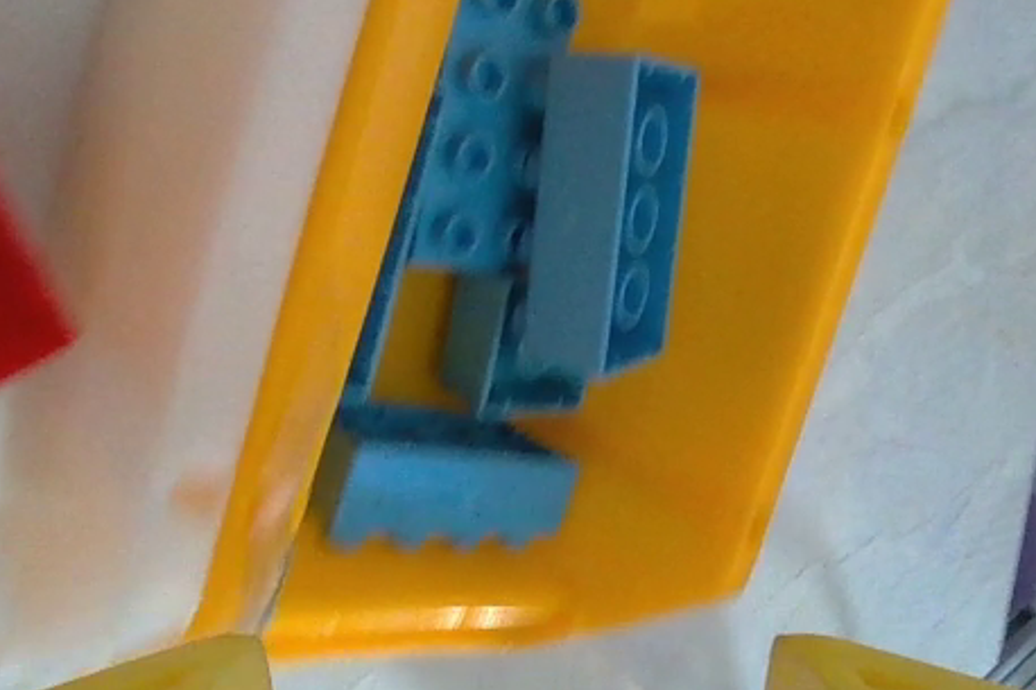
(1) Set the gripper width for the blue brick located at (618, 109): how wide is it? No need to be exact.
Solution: 30 mm.
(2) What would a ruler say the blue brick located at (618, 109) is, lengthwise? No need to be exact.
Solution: 63 mm.
